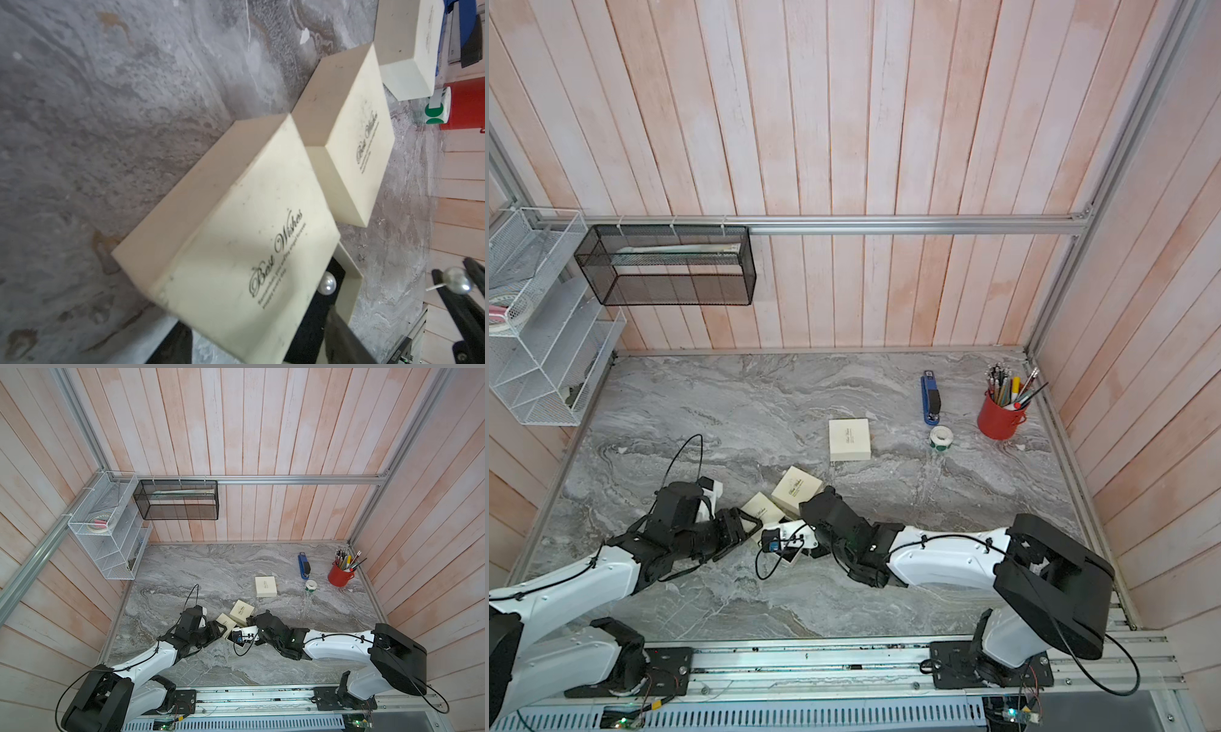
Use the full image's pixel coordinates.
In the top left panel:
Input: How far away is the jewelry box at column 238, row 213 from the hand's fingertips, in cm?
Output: 4.8 cm
